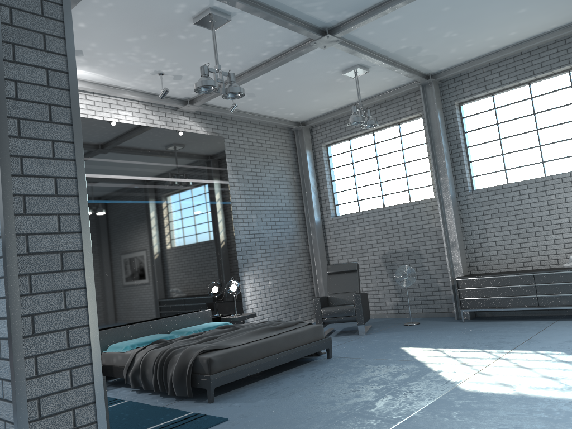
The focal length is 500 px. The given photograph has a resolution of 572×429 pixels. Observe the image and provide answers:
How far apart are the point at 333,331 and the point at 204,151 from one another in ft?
12.0

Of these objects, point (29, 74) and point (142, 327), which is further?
point (142, 327)

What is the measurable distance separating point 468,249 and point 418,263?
3.01ft

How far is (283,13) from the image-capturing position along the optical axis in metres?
5.52

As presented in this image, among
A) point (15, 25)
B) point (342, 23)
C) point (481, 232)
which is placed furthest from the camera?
point (481, 232)

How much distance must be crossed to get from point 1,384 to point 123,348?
4.40 metres

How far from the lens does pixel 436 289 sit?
8.40 meters

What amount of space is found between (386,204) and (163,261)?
4271mm

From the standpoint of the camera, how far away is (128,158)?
7093 millimetres

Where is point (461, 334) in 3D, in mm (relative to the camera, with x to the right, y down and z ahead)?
(2336, 1598, 6607)

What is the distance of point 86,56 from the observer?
6.03 meters

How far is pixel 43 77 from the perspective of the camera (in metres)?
1.92

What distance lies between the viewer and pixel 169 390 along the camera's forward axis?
4964mm

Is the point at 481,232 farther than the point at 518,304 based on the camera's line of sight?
Yes

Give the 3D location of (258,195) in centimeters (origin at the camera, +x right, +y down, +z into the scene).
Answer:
(-50, -36, 916)

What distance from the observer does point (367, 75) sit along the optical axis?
7829 mm

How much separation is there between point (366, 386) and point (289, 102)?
5.47 m

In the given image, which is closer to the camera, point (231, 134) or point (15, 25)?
point (15, 25)

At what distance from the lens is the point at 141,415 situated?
4529 millimetres

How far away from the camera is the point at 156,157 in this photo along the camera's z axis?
24.4 feet

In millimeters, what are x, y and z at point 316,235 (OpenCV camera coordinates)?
(599, 412, 9739)

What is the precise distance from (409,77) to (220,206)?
3.68m

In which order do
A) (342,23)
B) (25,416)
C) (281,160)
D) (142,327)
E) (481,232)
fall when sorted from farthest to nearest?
(281,160)
(481,232)
(142,327)
(342,23)
(25,416)
